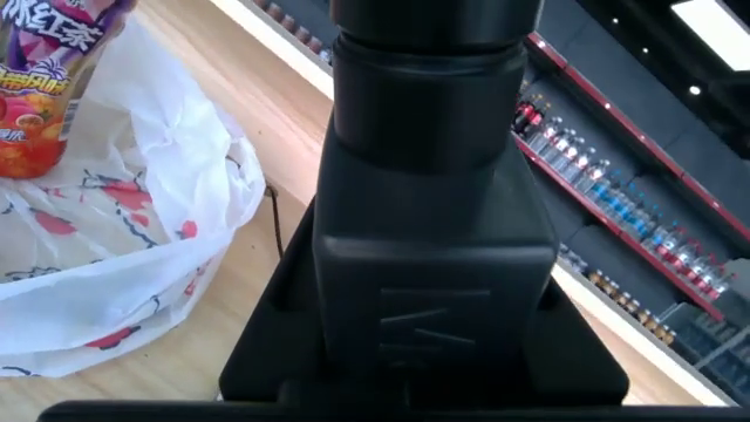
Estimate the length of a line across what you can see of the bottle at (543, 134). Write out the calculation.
Physical span ≈ 23.3 cm
Endpoints: (530, 148), (560, 118)
Apparent span = √((560 − 530)² + (148 − 118)²) = 42 px
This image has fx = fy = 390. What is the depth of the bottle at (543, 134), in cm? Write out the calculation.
Distance from the camera = focal length × physical span / apparent span = 390 × 23.3 / 42 = 216.4 cm
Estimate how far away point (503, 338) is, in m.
0.068
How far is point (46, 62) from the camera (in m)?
0.251
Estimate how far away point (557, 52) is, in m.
2.014
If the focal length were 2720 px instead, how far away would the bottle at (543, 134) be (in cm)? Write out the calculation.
Distance from the camera = focal length × physical span / apparent span = 2720 × 23.3 / 42 = 1509.0 cm
